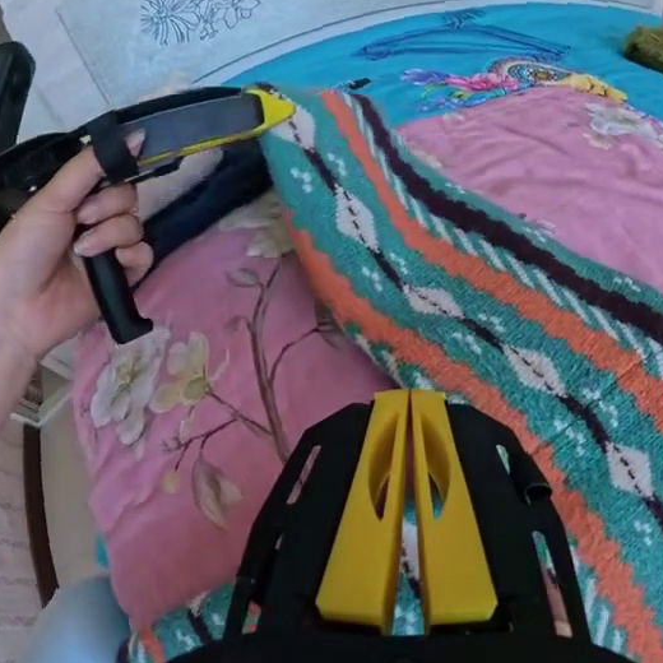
Point (416,647) — depth (millimetres)? Say it as you would aloud. thirty-nine millimetres
distance from point (486,593) to point (94,335) (millimetres)? Say it as you would aloud. four hundred thirty-eight millimetres
the camera and point (264,267) more than 200 millimetres apart? (yes/no) yes
depth from camera for point (291,580)
Report lengths in millimetres. Say it as you would aloud. fifty-nine millimetres
